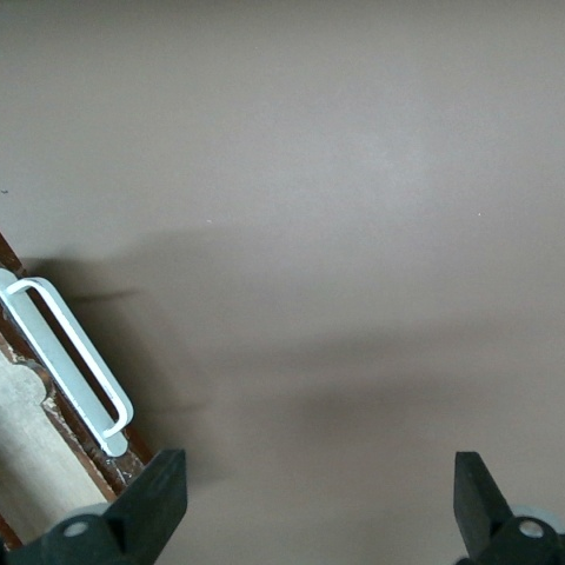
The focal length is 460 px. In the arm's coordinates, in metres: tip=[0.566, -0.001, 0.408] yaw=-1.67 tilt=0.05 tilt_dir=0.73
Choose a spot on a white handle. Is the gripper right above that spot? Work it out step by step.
White handle: pixel (11, 287)
Going straight down, the gripper lands at: (350, 286)
Gap right in the image: about -0.316 m
Gap up in the image: about 0.020 m
Image right, in the arm's axes = (cos(yaw), sin(yaw)) = (cos(-1.67), sin(-1.67)) = (-0.099, -0.995)
Image up, in the arm's axes = (-sin(yaw), cos(yaw)) = (0.995, -0.099)
Move = gap right * image right + gap up * image up = -0.316 * (-0.099, -0.995) + 0.020 * (0.995, -0.099) = (0.051, 0.312) m
Target = tip + move = (0.566, -0.001) + (0.051, 0.312) = (0.617, 0.311) m
Distance to move = sqrt(0.051^2 + 0.312^2) = 0.316 m
Lined up (within 0.02 m)? 0.316 >= 0.02, so no
